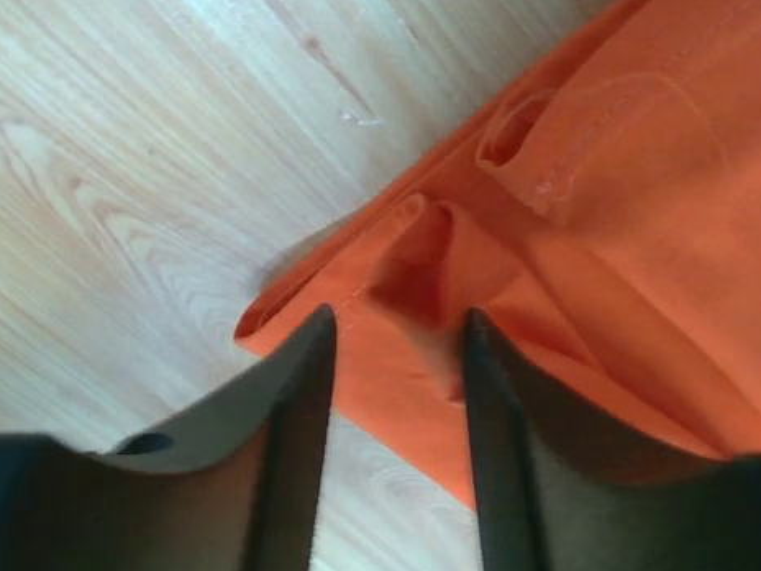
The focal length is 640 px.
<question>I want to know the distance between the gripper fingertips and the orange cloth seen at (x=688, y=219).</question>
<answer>About 70 mm</answer>
